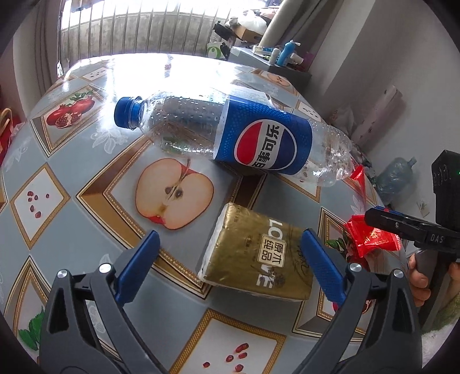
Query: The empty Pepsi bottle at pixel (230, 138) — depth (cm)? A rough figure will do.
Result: The depth is 13 cm.
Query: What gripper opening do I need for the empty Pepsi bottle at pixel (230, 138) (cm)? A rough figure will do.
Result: It measures about 6 cm.
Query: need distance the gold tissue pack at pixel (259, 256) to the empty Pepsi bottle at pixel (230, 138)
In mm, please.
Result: It comes to 86 mm.
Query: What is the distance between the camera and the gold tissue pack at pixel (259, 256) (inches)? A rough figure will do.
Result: It's about 4 in away.
